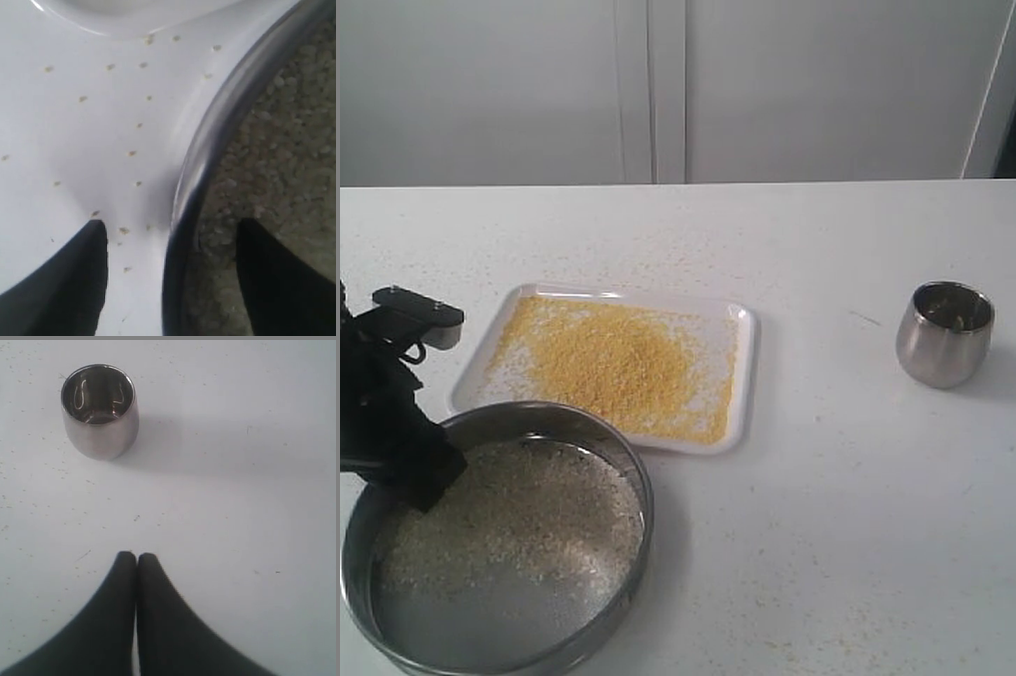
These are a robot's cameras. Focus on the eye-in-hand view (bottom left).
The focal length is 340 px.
Input: Hey, how wide's the steel cup near column 98, row 410? In centimeters, please. Just the number.
Output: 6.7
Input: Checking: how far is the steel cup near column 98, row 410 from my camera right now? In centimeters, please. Just the number.
Output: 36.7
